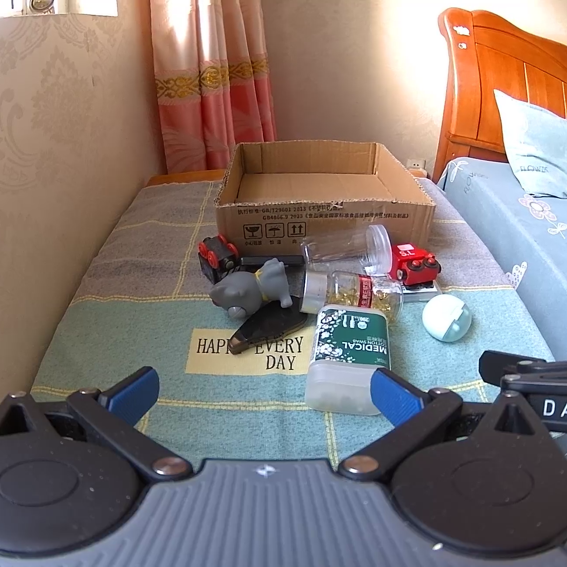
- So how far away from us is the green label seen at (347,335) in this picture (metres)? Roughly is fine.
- Around 0.25 m.
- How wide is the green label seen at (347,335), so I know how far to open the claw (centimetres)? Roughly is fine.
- About 6 cm.
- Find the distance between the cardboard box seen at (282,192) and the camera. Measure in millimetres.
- Around 482 mm.
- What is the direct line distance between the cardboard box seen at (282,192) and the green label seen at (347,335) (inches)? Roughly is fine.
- Approximately 12 in.
